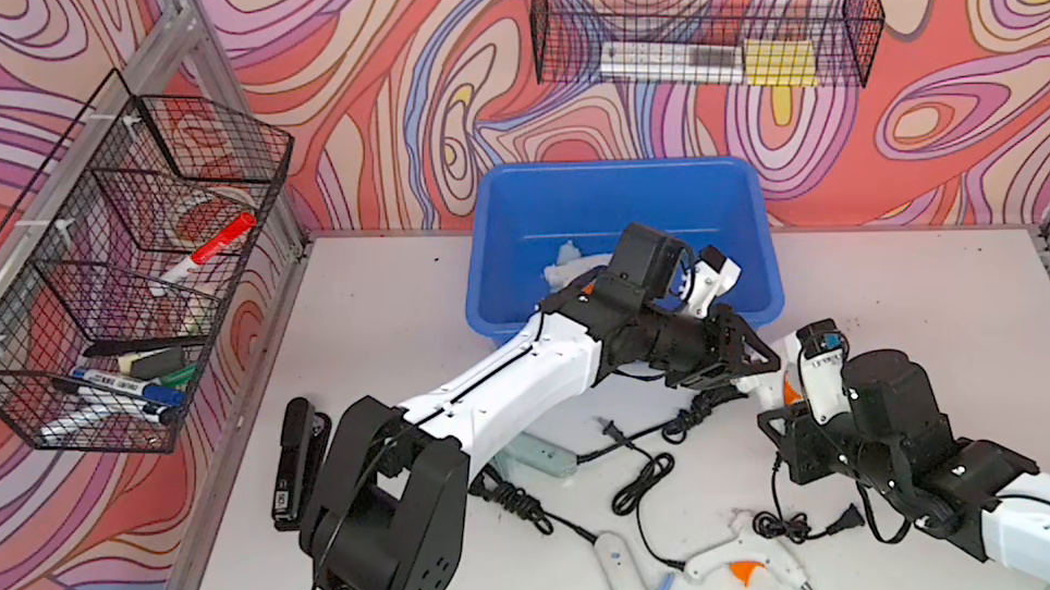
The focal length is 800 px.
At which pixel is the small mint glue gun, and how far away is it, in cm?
(569, 256), 116.3 cm
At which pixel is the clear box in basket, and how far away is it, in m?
(621, 61), 0.838 m
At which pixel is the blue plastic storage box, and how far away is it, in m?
(535, 209), 1.165 m
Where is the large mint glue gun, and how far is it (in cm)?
(541, 453), 96.0 cm
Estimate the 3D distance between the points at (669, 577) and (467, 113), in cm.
67.3
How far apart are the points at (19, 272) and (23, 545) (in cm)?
25.7
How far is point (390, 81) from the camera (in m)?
1.07
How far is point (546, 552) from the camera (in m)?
0.91
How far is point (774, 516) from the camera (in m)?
0.87
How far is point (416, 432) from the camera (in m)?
0.52
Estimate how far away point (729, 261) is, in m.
0.85
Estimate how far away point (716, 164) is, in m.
1.17
